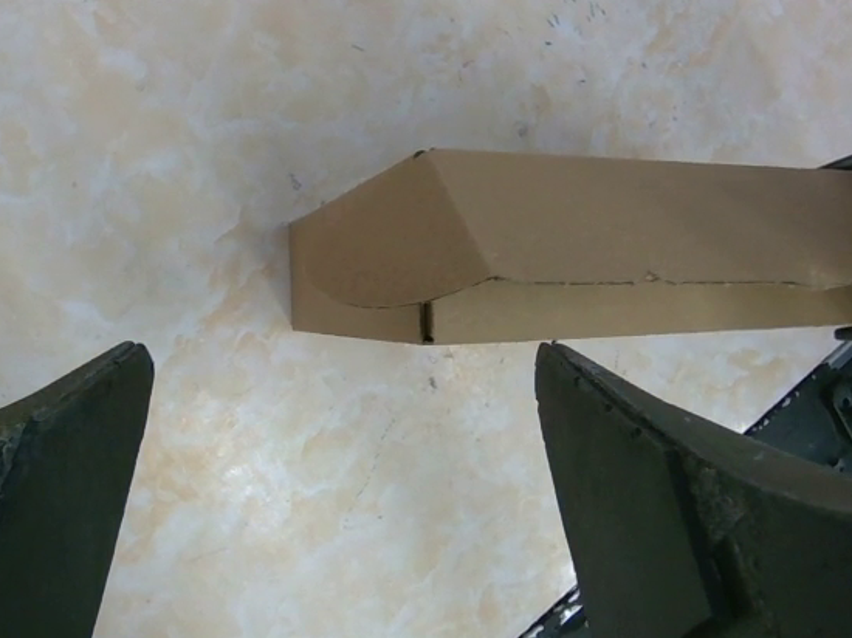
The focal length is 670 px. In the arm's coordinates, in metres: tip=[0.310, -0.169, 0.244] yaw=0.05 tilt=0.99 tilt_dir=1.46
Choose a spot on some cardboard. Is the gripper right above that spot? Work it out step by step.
Cardboard: pixel (487, 245)
Where the gripper would land: (242, 350)
Offset right in the picture: about 0.046 m
Offset up in the picture: about 0.031 m
Picture right, in the arm's axes = (cos(yaw), sin(yaw)) = (cos(0.05), sin(0.05)) = (0.999, 0.050)
Picture up, in the arm's axes = (-sin(yaw), cos(yaw)) = (-0.050, 0.999)
Move = offset right * picture right + offset up * picture up = 0.046 * (0.999, 0.050) + 0.031 * (-0.050, 0.999) = (0.044, 0.033) m
New position = tip + move = (0.310, -0.169) + (0.044, 0.033) = (0.354, -0.136) m
Length of the move = sqrt(0.044^2 + 0.033^2) = 0.055 m
Lined up (within 0.02 m)? 0.055 >= 0.02, so no
